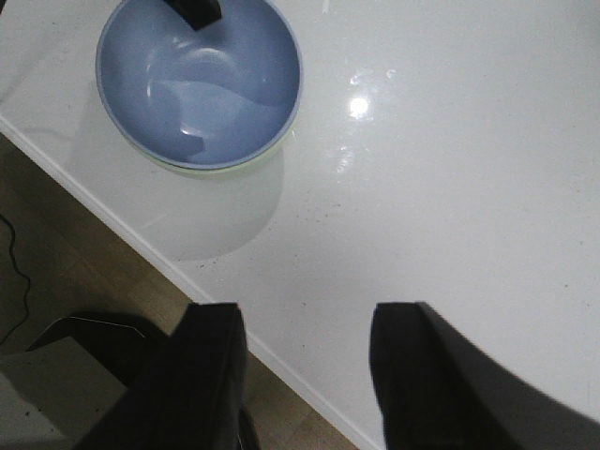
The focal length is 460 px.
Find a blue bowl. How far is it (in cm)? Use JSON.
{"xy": [204, 98], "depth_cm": 37.4}
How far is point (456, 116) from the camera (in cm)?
39.8
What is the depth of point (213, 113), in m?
0.374
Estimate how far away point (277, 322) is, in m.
0.337
